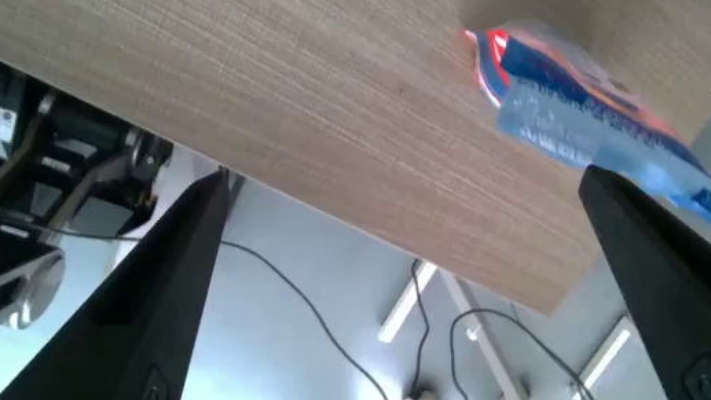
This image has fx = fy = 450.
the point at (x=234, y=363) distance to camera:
52.8 inches
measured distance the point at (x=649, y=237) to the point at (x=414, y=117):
10.5 inches
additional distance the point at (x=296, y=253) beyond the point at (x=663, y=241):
45.5 inches
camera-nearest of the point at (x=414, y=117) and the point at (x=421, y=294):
the point at (x=414, y=117)
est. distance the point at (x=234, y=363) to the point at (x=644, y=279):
55.0 inches
